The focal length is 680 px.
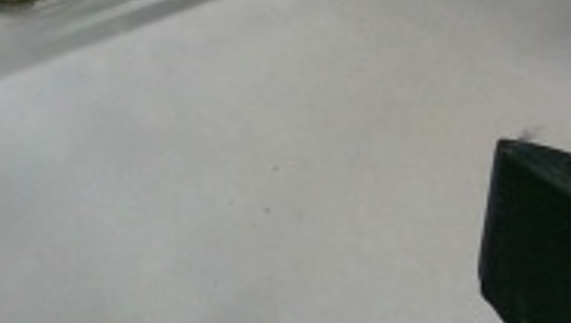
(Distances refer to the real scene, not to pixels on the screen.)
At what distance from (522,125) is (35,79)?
0.555 feet

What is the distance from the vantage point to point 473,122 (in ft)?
0.807

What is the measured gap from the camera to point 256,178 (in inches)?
7.72

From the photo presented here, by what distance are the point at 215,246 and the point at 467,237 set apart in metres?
0.077

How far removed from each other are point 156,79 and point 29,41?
4.2cm

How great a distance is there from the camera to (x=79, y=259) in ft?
0.523

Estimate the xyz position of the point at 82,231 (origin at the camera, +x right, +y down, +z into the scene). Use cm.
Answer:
(-5.1, 1.8, 16.5)

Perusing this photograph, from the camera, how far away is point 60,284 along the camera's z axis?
154mm

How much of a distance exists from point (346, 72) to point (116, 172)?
0.320ft

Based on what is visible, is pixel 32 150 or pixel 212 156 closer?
pixel 32 150

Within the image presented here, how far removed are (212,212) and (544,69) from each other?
166 mm

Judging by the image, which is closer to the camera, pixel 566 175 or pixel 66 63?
pixel 566 175

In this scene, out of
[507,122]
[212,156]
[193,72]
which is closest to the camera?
[212,156]

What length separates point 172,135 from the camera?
0.645ft

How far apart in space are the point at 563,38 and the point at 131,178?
0.691 ft

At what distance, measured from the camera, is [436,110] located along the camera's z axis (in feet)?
0.800

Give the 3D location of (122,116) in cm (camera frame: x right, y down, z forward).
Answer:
(-4.9, -1.3, 19.5)

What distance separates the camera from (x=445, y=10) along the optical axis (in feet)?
0.962

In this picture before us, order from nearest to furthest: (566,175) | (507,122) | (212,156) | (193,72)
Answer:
(566,175), (212,156), (193,72), (507,122)

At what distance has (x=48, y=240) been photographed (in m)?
0.160

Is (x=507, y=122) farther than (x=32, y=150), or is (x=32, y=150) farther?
(x=507, y=122)

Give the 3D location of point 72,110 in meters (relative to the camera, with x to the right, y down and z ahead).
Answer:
(-0.062, -0.015, 0.190)

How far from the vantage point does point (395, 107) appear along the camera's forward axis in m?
0.239
